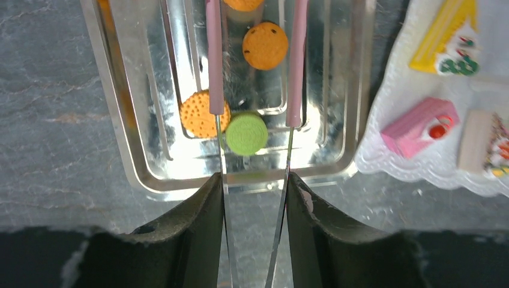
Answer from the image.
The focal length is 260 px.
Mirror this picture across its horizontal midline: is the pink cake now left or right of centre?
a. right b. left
a
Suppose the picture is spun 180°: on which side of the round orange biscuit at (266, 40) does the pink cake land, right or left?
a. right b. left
b
